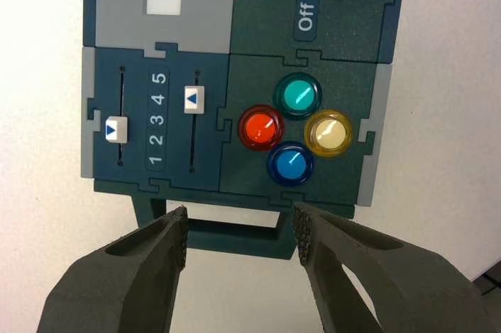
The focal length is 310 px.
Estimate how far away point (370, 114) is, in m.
0.21
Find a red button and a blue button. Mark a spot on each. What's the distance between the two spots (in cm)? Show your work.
Red button: at (260, 127), depth ≈ 20.8 cm
Blue button: at (290, 164), depth ≈ 20.9 cm
Difference in the image plane ≈ 3.3 cm
Depth difference = 20.9 - 20.8 = 0.1 cm
Distance = √(difference in the image plane² + depth difference²) = √(3.3² + 0.1²) = 3.3 cm
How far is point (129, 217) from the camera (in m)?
0.33
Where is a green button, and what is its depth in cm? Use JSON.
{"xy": [298, 95], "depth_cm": 20.2}
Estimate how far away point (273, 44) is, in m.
0.21
